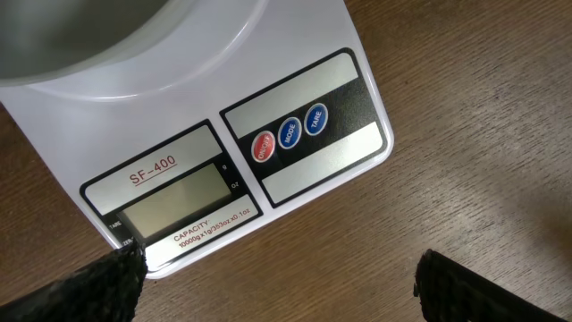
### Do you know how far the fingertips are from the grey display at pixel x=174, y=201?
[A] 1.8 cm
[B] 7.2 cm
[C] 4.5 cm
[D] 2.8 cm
[B] 7.2 cm

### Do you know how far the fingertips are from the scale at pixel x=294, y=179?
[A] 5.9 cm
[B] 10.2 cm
[A] 5.9 cm

